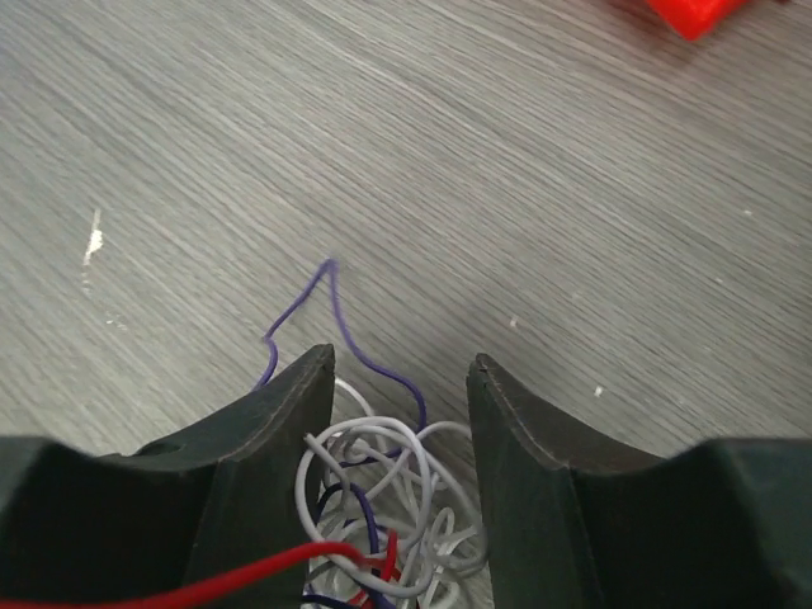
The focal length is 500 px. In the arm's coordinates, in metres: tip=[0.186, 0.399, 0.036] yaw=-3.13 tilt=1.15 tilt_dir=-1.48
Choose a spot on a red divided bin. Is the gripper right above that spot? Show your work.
Red divided bin: pixel (700, 22)
Where the gripper would land: (408, 372)
Offset right in the picture ≈ 0.094 m
Offset up in the picture ≈ 0.099 m
Picture right, in the arm's axes = (cos(yaw), sin(yaw)) = (cos(-3.13), sin(-3.13)) = (-1.000, -0.012)
Picture up, in the arm's axes = (-sin(yaw), cos(yaw)) = (0.012, -1.000)
Move = offset right × picture right + offset up × picture up = 0.094 × (-1.000, -0.012) + 0.099 × (0.012, -1.000) = (-0.093, -0.100) m
Goal = tip + move = (0.186, 0.399) + (-0.093, -0.100) = (0.093, 0.299) m
Distance to move = √((-0.093)² + (-0.100)²) = 0.137 m
Lined up (within 0.02 m)? 0.137 ≥ 0.02, so no
